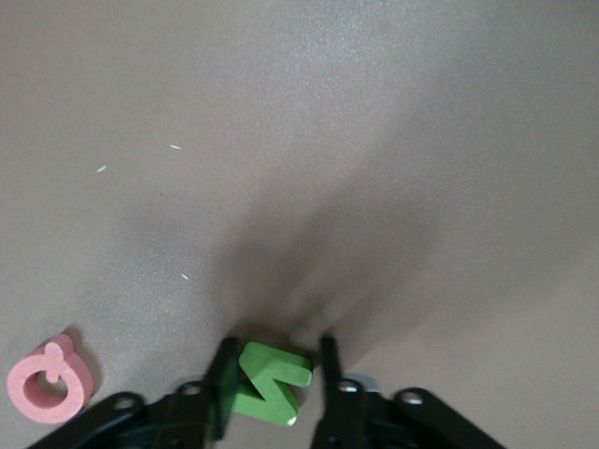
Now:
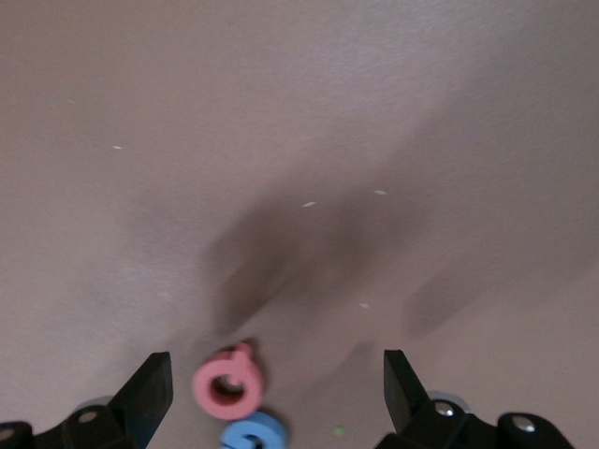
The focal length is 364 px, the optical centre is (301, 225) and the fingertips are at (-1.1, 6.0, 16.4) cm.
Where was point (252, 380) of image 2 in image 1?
[71, 374]
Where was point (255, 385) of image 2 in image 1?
[78, 381]
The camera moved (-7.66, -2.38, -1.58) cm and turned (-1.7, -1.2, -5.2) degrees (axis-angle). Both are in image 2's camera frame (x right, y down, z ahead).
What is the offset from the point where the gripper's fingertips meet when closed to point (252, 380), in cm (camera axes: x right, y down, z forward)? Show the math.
Same point in image 1: (71, 374)
Lens distortion: small
With the camera's turn undone = (71, 374) rotated by (1.7, 1.2, 5.2) degrees = (72, 339)
Parallax in x = 72 - 252 = -180 px
Pixels from centre = 72 - 301 = -229 px
Depth = (focal length * move right - pixels from centre * move ahead) / parallax = (364 * (-7.66) - (-229) * (-1.58)) / (-180) = (-2788.24 - 361.82) / (-180) = -3150.06 / (-180) = 17.5 cm
Right of the camera = (x - centre x) * depth / focal length = (252 - 301) * 17.5 / 364 = -2.4 cm
Down from the camera = (y - centre y) * depth / focal length = (380 - 225) * 17.5 / 364 = 7.5 cm
Offset = (right, down, depth) - fingertips = (-2.4, 7.5, 17.5) - (-1.1, 6.0, 16.4) = (-1.3, 1.5, 1.1) cm
Between the fingers? maybe
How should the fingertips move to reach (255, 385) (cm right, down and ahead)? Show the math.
Same point in image 1: (78, 381)
Lens distortion: small
With the camera's turn undone = (78, 381) rotated by (1.7, 1.2, 5.2) degrees = (78, 347)
Parallax in x = 78 - 255 = -177 px
Pixels from centre = 78 - 301 = -223 px
Depth = (focal length * move right - pixels from centre * move ahead) / parallax = (364 * (-7.66) - (-223) * (-1.58)) / (-177) = (-2788.24 - 352.34) / (-177) = -3140.58 / (-177) = 17.7 cm
Right of the camera = (x - centre x) * depth / focal length = (255 - 301) * 17.7 / 364 = -2.2 cm
Down from the camera = (y - centre y) * depth / focal length = (385 - 225) * 17.7 / 364 = 7.8 cm
Offset = (right, down, depth) - fingertips = (-2.2, 7.8, 17.7) - (-1.1, 6.0, 16.4) = (-1.1, 1.8, 1.3) cm
Between the fingers? no
